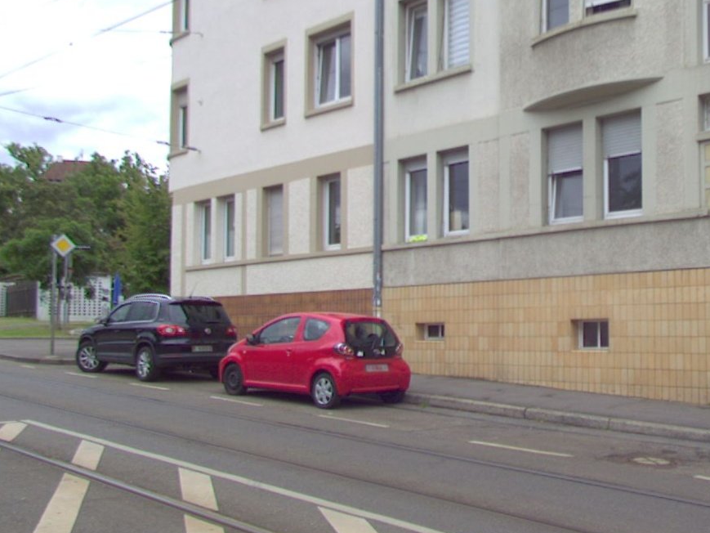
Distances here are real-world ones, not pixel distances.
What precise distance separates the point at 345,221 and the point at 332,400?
21.4 ft

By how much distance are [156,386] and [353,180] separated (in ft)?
19.0

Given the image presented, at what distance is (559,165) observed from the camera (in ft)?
46.0

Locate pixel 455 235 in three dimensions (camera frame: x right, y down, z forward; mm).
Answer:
(2001, -589, 16025)

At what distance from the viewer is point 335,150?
18794mm

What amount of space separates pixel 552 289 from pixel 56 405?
26.2 feet

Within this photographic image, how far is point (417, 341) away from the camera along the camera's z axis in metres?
16.4

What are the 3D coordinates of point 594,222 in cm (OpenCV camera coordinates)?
(395, -70, 1305)

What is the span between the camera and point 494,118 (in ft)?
49.6

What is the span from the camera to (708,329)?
37.3ft

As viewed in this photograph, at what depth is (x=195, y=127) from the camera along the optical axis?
937 inches

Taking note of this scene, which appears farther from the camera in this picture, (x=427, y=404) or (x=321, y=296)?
(x=321, y=296)

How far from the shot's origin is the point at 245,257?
2137cm

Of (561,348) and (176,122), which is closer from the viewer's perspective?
(561,348)

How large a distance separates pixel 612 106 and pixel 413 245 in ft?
16.8

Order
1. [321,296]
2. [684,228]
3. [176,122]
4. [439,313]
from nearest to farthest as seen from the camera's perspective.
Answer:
[684,228], [439,313], [321,296], [176,122]

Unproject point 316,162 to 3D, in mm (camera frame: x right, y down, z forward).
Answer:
(-806, -2324, 19260)

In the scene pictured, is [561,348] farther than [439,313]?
No

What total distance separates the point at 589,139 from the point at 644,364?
3793 mm

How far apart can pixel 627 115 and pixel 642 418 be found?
16.7 feet

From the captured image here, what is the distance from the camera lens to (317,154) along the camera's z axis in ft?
63.4

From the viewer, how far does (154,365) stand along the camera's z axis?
53.6 feet

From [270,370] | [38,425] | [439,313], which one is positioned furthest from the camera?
[439,313]
